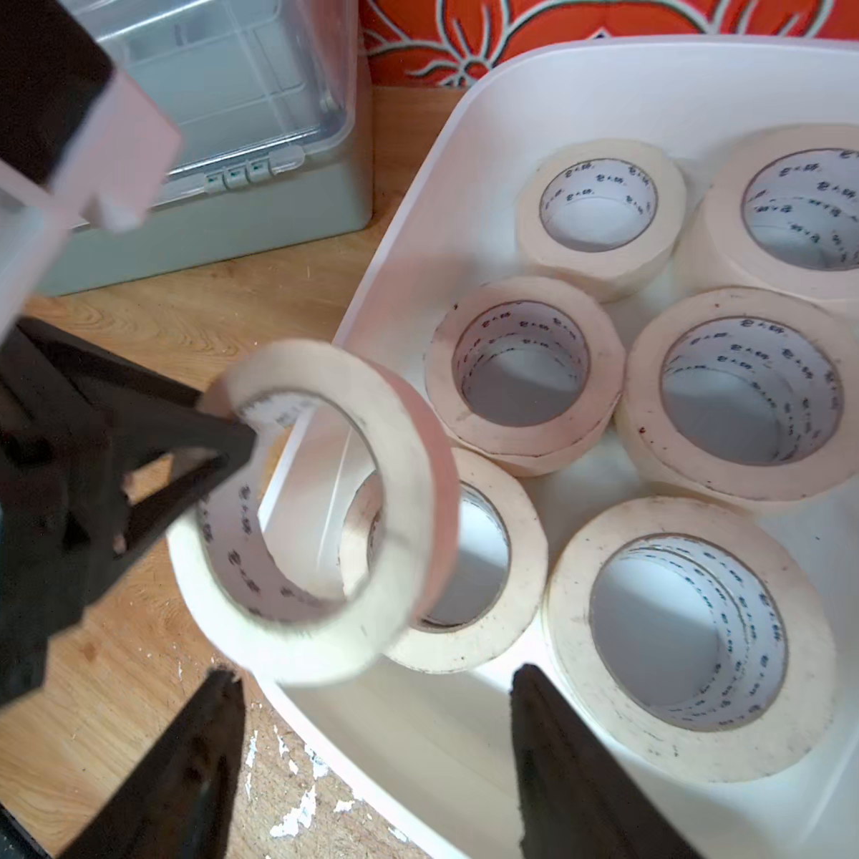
If the gripper moves 70 millimetres in the direction it points, is it still short of the cream tape roll seen at (681,547), or not? Write 1 for yes and 0 for no. Answer: 1
Does the cream tape roll seen at (681,547) lie on the left-hand or right-hand side of the gripper? Answer: Right
please estimate depth for the art tape seen at (442,646) Answer: 252 millimetres
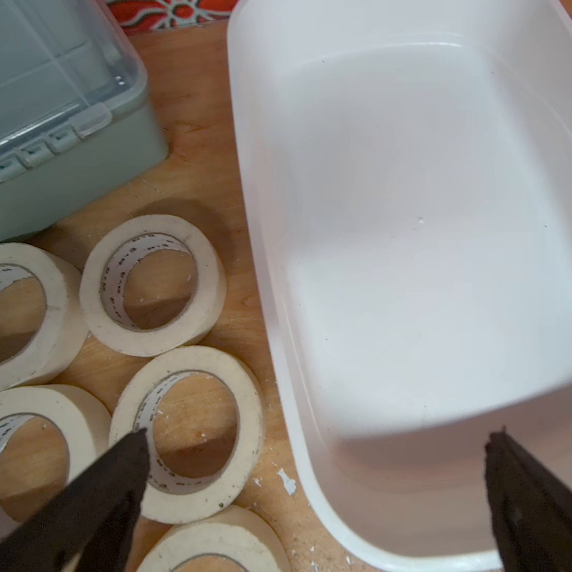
If the gripper moves 50 millimetres in the direction it points, is it still short of the cream masking-tape roll seen at (179,499), or not? Write 1 for yes and 0 for no. Answer: 1
Does the cream masking-tape roll seen at (179,499) lie on the left-hand or right-hand side of the gripper? Answer: Left
